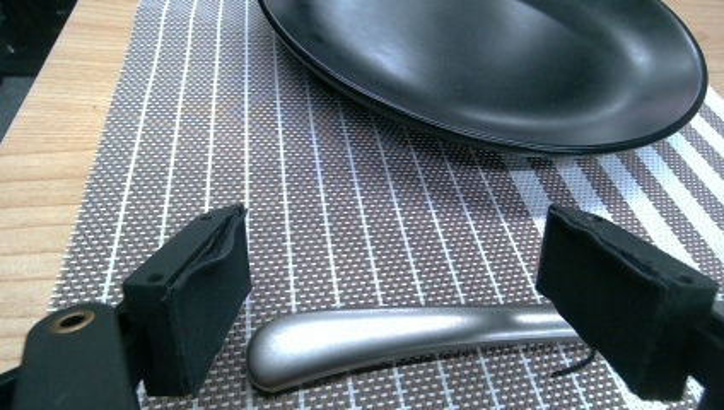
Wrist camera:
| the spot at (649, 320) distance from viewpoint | 63 millimetres |
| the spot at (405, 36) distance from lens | 187 millimetres |
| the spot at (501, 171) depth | 149 millimetres |
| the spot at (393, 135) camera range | 152 millimetres |
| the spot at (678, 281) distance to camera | 60 millimetres |
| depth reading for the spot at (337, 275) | 114 millimetres |
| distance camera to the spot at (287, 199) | 128 millimetres |
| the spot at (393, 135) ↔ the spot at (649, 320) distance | 108 millimetres |
